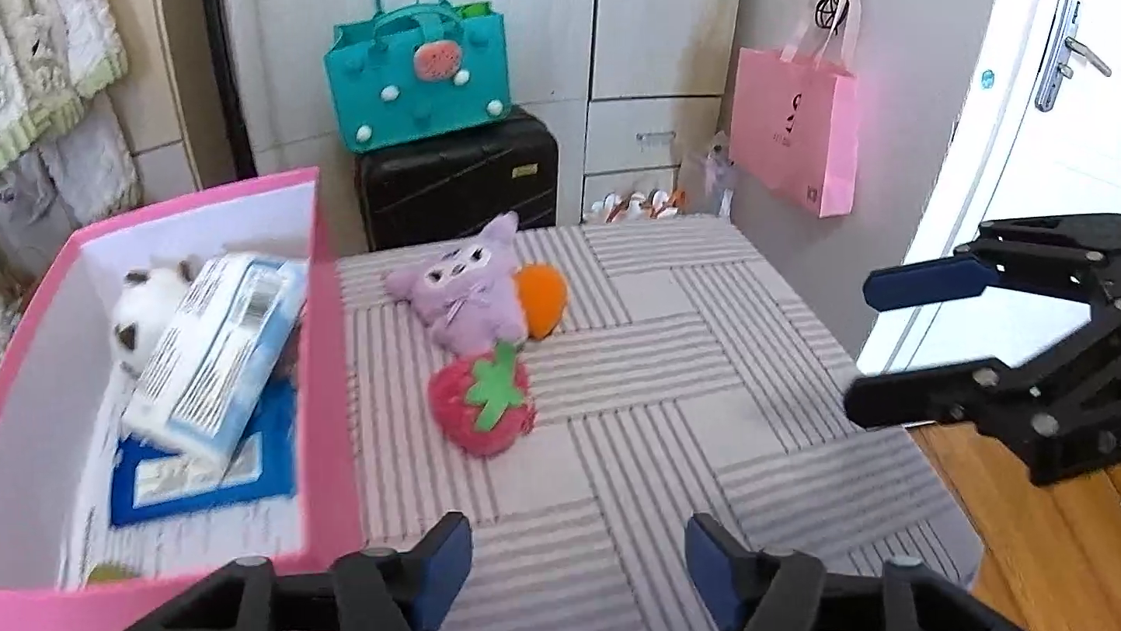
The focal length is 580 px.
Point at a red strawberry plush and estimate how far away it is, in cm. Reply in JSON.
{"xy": [481, 396], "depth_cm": 31.4}
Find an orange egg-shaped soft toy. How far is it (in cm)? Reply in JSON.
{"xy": [541, 287], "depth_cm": 38.8}
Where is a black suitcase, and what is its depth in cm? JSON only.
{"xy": [429, 189], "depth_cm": 91.0}
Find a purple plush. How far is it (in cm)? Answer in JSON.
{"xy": [463, 294], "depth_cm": 37.4}
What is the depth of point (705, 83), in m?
1.177
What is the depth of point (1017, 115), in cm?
62.4
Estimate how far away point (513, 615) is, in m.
0.266
